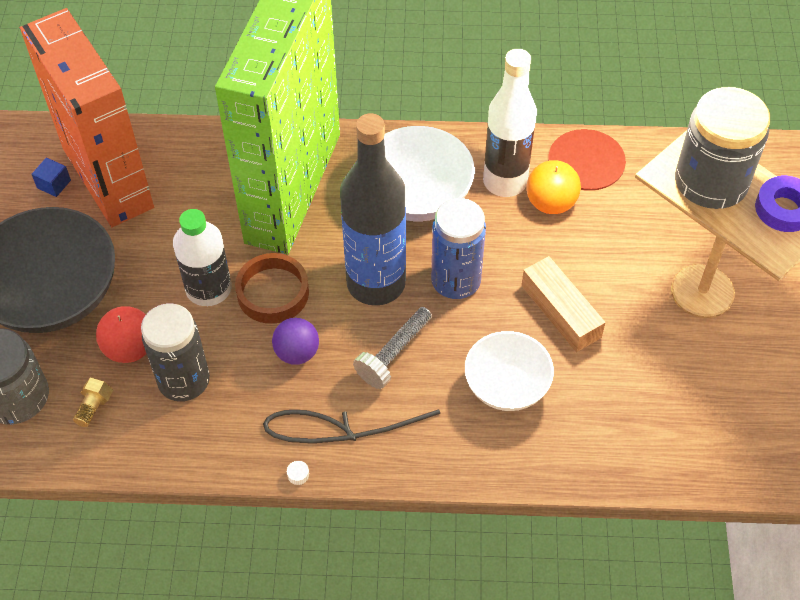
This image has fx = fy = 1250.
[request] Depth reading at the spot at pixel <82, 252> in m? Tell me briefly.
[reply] About 1.60 m from the camera.
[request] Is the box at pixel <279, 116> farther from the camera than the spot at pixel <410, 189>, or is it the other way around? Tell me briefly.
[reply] I'd go with the spot at pixel <410, 189>.
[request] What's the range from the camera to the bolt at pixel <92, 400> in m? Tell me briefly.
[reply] Its depth is about 1.47 m.
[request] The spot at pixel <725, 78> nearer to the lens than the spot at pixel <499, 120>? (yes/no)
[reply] No.
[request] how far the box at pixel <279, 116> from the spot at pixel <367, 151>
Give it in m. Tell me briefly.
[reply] About 0.13 m apart.
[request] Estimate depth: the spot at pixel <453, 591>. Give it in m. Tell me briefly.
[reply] Around 2.22 m.
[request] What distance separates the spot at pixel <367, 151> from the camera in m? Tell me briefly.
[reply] I'd say 1.36 m.
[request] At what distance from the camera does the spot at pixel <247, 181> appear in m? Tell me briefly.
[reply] 1.50 m.
